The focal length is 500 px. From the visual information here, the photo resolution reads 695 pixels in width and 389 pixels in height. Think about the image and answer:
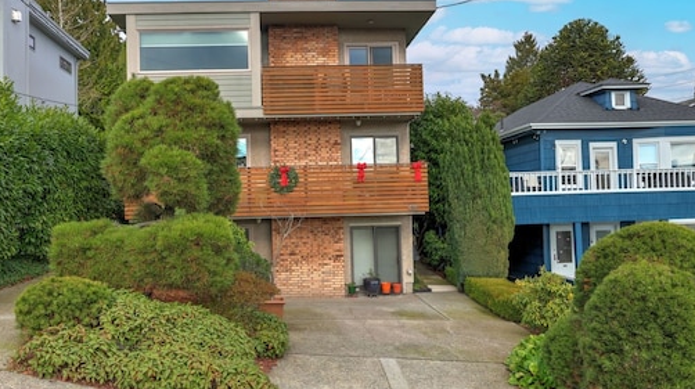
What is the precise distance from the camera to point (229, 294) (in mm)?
6091

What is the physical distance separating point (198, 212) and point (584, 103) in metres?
14.9

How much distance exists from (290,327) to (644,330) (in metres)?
5.23

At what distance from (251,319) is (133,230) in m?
1.89

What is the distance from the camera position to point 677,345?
495 cm

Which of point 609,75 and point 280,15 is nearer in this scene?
point 280,15

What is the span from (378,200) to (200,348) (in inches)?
293

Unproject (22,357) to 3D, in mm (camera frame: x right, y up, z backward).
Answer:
(-3178, -1600, -4775)

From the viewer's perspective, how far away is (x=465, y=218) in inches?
506

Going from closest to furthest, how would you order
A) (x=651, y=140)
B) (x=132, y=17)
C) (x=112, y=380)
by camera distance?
(x=112, y=380) → (x=132, y=17) → (x=651, y=140)

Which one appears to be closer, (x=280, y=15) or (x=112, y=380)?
(x=112, y=380)

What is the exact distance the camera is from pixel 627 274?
5264 millimetres

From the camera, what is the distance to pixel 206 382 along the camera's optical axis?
15.3 feet

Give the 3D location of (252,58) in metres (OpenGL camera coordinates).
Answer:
(-2.31, 3.30, -12.02)

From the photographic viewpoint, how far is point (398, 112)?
12.1m

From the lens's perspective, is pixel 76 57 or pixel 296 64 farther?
pixel 76 57

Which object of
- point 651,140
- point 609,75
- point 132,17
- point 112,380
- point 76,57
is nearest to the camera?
point 112,380

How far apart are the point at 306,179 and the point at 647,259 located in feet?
24.6

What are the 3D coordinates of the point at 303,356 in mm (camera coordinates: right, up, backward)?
(-583, -2121, -6676)

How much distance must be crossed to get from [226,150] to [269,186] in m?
4.67

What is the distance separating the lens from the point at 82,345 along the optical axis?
486cm

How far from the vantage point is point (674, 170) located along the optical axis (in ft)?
48.5

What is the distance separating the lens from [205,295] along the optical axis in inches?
235
